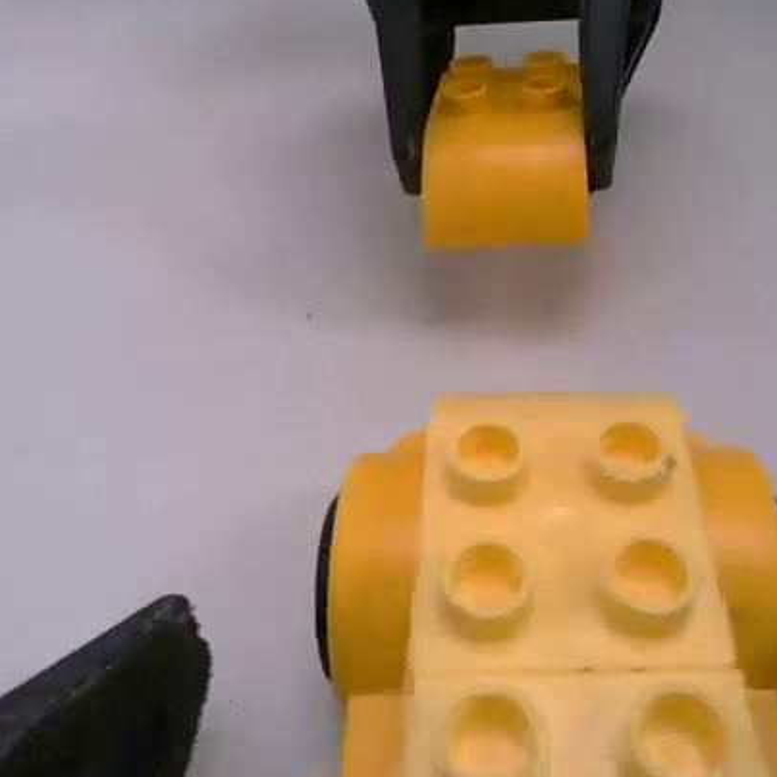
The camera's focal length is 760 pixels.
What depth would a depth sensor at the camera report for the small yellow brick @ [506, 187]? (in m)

I'd estimate 0.140 metres.

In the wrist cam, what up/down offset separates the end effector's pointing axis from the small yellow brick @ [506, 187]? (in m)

Looks like 0.041 metres up.

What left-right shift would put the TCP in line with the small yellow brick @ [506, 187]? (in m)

0.002 metres to the right.

